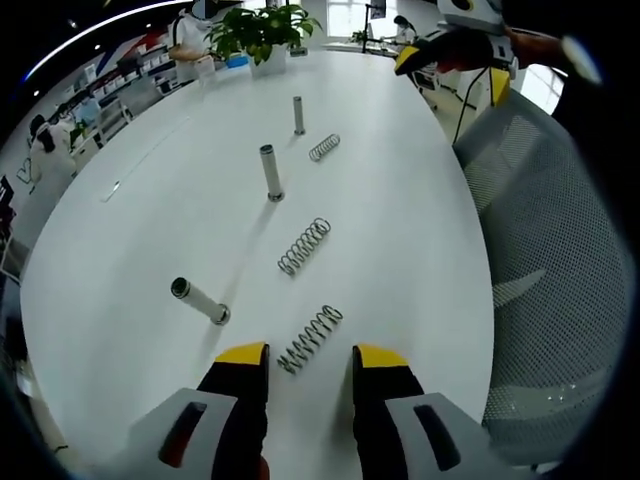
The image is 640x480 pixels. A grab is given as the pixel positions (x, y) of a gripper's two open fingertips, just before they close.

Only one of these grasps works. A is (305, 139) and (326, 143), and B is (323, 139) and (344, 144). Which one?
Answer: B

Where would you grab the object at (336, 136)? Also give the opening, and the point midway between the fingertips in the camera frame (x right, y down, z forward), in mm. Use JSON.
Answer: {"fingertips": [[308, 143], [345, 153]], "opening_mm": 54, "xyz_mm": [15, -130, 248]}

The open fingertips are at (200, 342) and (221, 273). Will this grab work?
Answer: Yes

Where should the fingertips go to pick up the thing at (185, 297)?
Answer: [[187, 337], [222, 271]]

